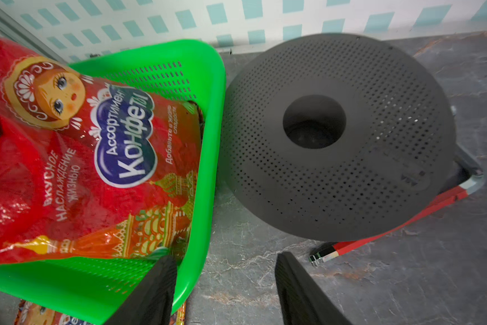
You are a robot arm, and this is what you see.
### Please report the left/right offset of the green basket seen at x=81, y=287 from the gripper.
About 13.0 cm to the left.

### Which vertical adjustment, up or down in the camera picture, aims the jaws straight at the green basket?
Shift down.

### How far does the hand need to go straight ahead to be even with the red bag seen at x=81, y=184?
Estimated 8.9 cm.

